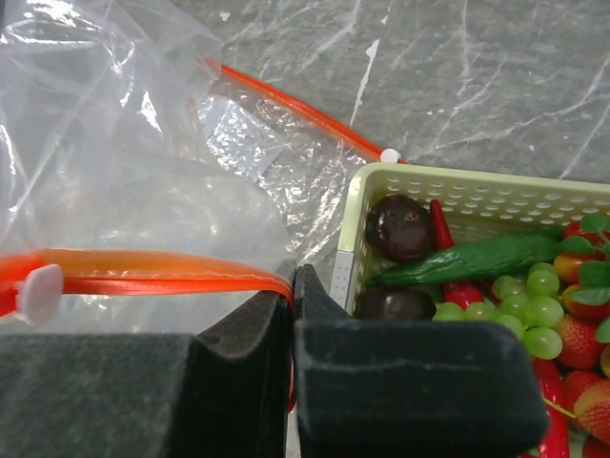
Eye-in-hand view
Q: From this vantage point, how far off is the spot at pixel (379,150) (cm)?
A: 34.2 centimetres
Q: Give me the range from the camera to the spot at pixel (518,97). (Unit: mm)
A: 338 millimetres
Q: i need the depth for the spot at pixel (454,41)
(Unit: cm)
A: 36.3 centimetres
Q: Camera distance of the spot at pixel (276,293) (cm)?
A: 10.8 centimetres
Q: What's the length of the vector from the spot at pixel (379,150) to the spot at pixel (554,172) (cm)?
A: 14.9 centimetres
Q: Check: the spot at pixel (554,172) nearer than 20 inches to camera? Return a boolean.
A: true
